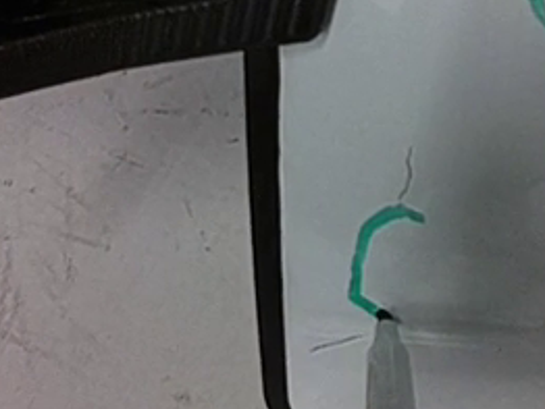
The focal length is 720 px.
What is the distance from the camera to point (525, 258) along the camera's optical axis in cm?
13.0

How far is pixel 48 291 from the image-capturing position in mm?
239

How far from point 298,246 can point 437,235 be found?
0.029 meters

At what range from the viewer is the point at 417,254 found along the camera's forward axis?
138 mm

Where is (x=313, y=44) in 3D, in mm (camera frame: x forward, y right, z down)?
(121, 7, -27)

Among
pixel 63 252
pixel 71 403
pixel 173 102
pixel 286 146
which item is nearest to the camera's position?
pixel 286 146

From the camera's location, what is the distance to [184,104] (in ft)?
0.872

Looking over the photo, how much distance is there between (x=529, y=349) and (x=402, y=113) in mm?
59

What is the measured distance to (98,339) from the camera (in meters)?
0.228

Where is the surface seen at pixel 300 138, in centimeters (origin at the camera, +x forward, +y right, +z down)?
(13.2, 0.5, -1.2)

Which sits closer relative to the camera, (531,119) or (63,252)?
(531,119)

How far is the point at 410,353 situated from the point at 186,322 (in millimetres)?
92

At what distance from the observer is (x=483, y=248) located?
132 millimetres

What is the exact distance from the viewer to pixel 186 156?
25.5cm

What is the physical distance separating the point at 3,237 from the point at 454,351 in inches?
6.90

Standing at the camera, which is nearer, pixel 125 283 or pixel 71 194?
pixel 125 283

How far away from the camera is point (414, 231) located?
5.30 inches

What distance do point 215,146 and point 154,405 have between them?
0.305ft

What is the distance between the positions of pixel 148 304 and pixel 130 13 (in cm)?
13.8

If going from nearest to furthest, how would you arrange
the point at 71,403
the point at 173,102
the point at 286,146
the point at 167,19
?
the point at 167,19 → the point at 286,146 → the point at 71,403 → the point at 173,102

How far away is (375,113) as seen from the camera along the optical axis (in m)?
0.124

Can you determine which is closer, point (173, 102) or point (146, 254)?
point (146, 254)

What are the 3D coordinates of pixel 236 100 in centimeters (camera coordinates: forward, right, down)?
(26.1, -1.4, -3.8)
